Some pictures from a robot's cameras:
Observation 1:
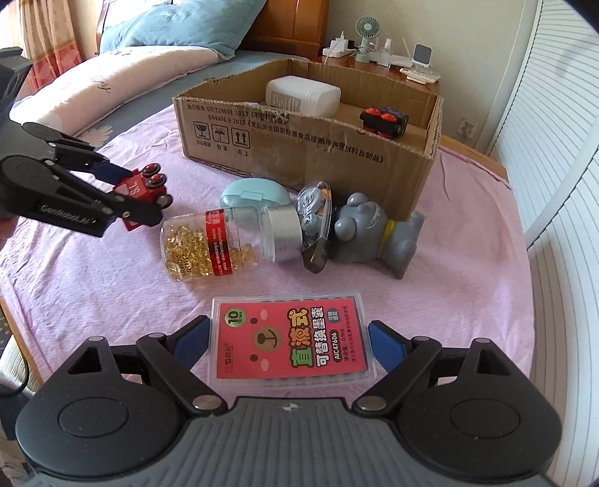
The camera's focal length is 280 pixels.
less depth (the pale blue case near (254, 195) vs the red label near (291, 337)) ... red label
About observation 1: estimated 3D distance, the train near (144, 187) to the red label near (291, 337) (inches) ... 7
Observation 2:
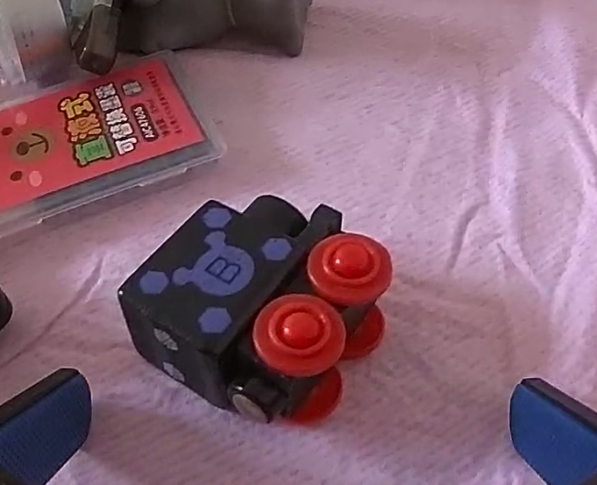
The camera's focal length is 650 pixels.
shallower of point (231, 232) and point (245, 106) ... point (231, 232)
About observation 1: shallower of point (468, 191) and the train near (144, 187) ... train near (144, 187)
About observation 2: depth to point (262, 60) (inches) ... 9
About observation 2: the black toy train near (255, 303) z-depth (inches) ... 5
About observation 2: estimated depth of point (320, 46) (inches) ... 9
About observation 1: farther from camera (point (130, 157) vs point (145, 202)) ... point (130, 157)
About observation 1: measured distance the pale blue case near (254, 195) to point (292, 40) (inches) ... 42
